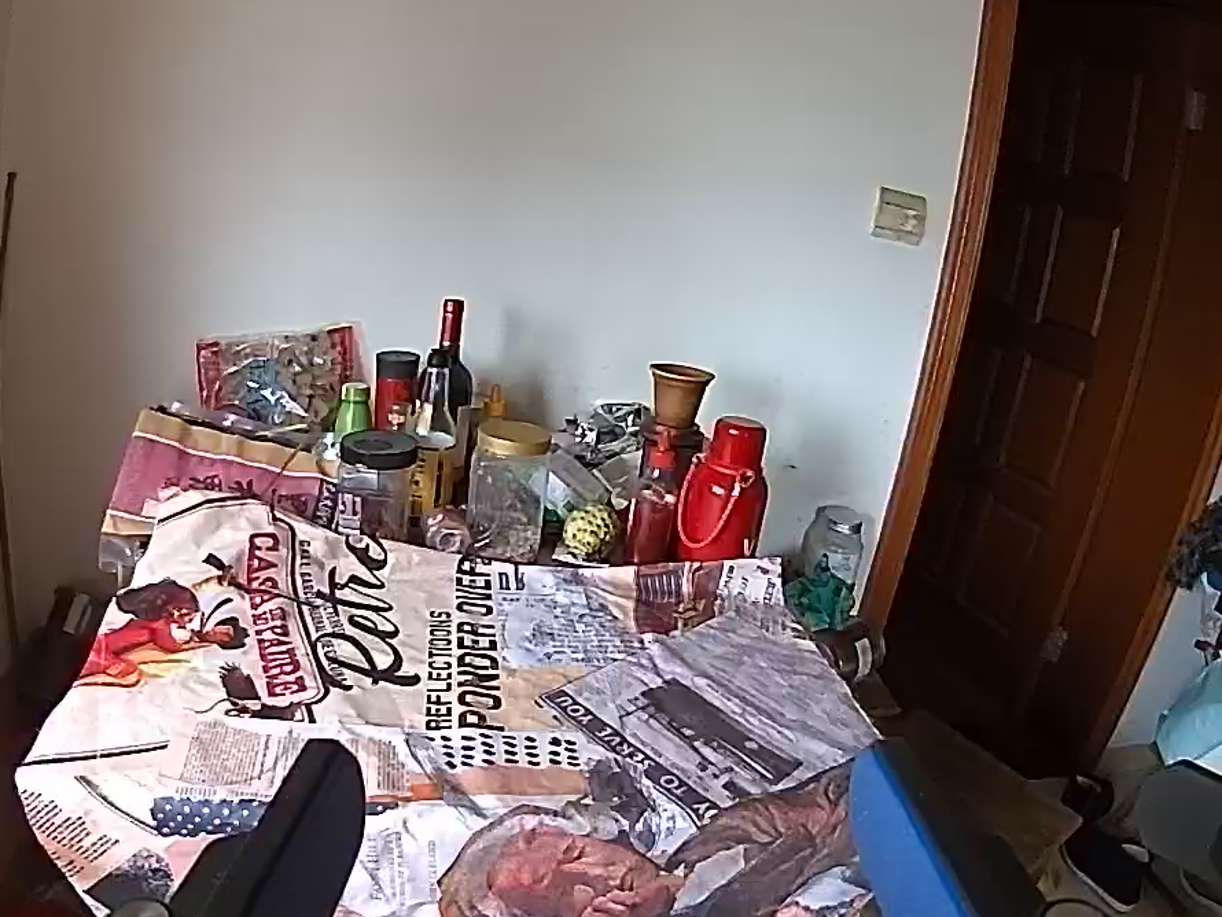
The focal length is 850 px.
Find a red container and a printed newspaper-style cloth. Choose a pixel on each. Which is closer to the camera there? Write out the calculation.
Red container: at (725, 492), depth ≈ 98.9 cm
Printed newspaper-style cloth: at (603, 765), depth ≈ 68.6 cm
Depths: 68.6 < 98.9
Closer to the camera: printed newspaper-style cloth
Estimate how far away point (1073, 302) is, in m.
1.858
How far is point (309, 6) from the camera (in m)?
0.968
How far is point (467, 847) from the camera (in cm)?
61.0
